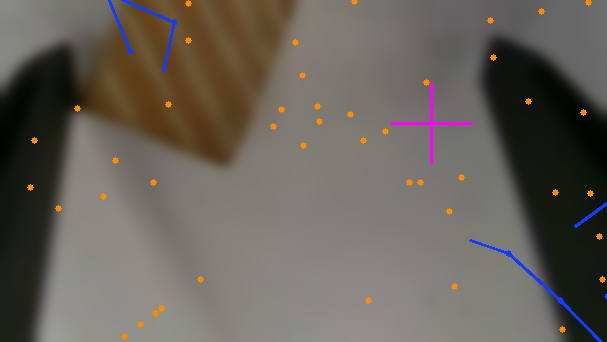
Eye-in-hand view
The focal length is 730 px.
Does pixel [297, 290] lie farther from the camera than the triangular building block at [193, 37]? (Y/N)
Y
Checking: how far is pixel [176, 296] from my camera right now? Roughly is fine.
8 inches
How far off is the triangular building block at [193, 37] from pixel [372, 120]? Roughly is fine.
2 inches
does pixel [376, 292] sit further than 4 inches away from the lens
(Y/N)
Y
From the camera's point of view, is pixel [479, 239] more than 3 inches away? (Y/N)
Y
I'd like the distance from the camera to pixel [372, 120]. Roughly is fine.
6 inches
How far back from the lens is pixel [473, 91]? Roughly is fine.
6 inches
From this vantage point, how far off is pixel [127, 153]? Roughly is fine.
6 inches
